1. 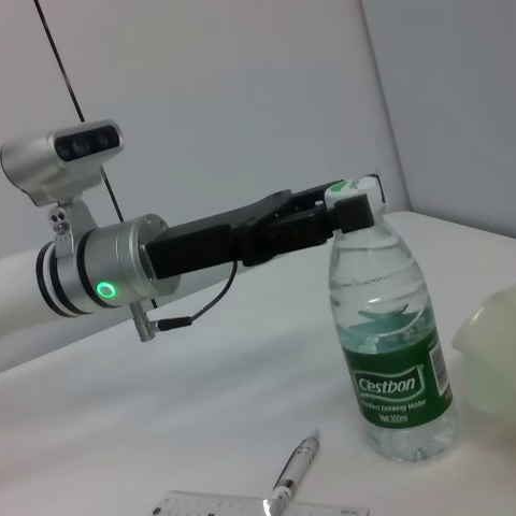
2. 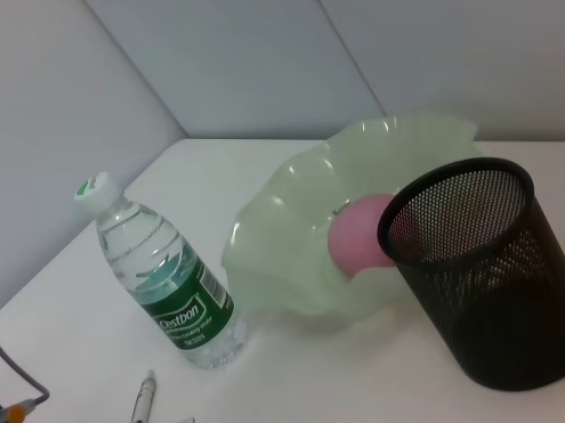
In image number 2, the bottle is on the left.
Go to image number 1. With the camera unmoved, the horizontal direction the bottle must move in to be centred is left.
